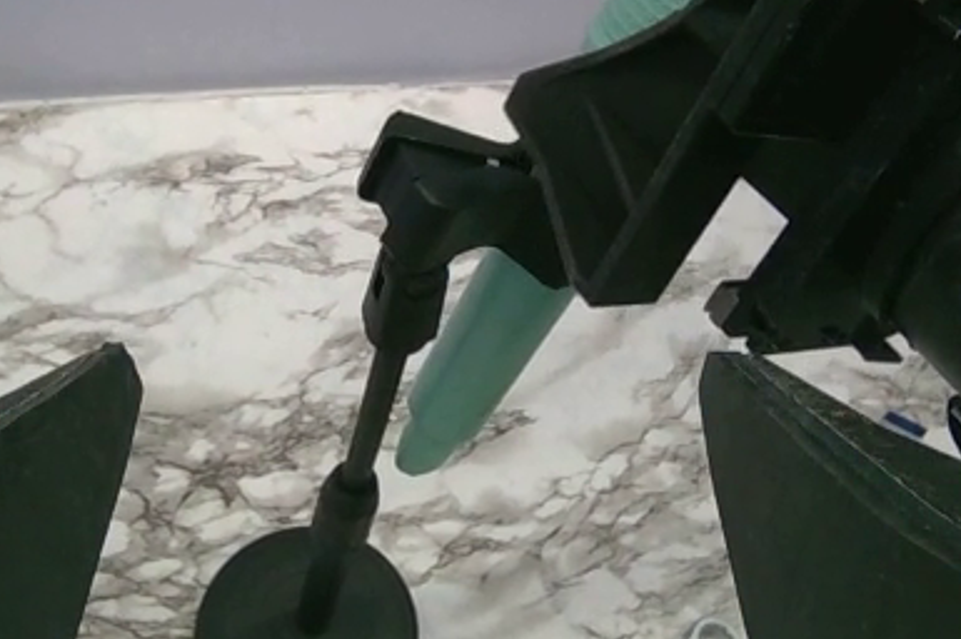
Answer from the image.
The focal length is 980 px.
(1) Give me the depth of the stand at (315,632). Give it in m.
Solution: about 0.468 metres
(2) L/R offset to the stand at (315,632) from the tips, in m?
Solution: left by 0.066 metres
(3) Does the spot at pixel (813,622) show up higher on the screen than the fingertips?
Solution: no
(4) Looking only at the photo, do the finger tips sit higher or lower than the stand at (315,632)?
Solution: higher
